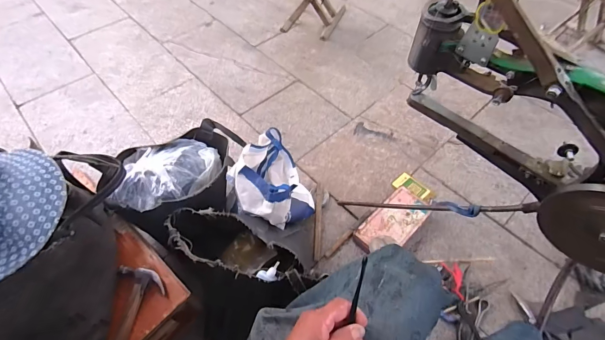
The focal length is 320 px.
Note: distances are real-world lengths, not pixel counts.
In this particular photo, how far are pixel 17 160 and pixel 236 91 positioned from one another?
31.25 inches

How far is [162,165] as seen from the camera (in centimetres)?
73.1

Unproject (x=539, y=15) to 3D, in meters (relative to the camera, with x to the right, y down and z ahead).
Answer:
(1.068, -0.699, 1.455)

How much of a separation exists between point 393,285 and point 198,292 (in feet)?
1.71

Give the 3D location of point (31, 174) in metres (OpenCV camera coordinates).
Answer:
(-0.382, 0.007, 0.454)

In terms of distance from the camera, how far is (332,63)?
50.73 inches

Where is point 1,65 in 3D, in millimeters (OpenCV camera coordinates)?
(-1162, -405, 1246)

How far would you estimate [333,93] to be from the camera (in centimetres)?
119.3

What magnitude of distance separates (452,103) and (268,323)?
105.8cm

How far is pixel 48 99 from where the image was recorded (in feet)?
3.85

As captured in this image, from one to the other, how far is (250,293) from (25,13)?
1.66 m

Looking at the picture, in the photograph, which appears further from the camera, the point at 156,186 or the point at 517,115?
the point at 517,115

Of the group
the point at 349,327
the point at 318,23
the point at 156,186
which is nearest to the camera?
the point at 349,327

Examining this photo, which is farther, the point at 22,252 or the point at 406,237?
the point at 406,237

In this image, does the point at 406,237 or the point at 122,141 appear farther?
the point at 122,141

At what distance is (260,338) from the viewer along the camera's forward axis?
42.2 centimetres

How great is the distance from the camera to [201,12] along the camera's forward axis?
1430 mm

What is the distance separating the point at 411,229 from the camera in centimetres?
86.7

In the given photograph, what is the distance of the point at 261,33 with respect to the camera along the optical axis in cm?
137.7

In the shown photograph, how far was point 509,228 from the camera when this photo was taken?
89.0cm

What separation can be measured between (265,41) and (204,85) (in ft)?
1.11

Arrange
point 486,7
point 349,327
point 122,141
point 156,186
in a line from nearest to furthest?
point 349,327 < point 486,7 < point 156,186 < point 122,141

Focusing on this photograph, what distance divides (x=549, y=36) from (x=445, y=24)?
1.24m
